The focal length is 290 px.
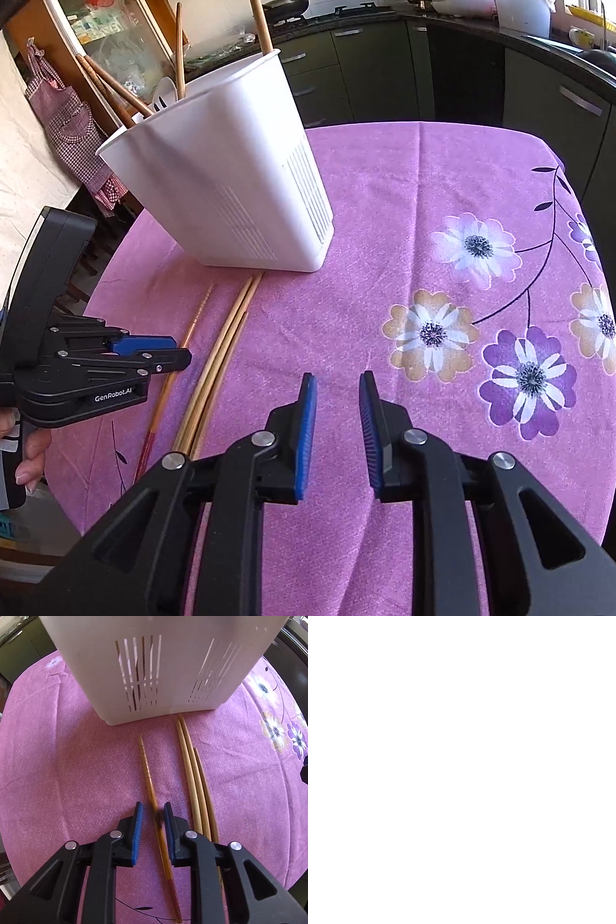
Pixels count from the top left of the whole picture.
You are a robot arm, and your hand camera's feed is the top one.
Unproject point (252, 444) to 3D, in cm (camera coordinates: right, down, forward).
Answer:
(-1.7, 3.9, 7.7)

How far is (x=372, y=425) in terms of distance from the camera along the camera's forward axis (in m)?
0.085

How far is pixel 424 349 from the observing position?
17.1 cm

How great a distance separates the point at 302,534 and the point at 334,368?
0.110 metres

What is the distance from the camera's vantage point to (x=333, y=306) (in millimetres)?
207

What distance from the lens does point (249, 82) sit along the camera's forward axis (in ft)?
0.336

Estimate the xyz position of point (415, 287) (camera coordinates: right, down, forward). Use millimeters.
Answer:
(75, -15, 193)

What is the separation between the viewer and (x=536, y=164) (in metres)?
0.213

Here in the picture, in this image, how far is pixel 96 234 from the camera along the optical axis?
5.376 feet

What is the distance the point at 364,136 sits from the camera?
31.3 centimetres

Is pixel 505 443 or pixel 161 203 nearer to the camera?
pixel 505 443

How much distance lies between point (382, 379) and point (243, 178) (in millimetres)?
144

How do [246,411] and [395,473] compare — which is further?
[246,411]

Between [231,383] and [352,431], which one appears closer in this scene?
[352,431]

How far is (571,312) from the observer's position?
142 mm

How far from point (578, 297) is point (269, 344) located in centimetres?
23.5

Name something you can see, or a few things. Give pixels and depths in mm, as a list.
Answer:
- chopsticks (227, 341): 218 mm
- holder (223, 180): 153 mm
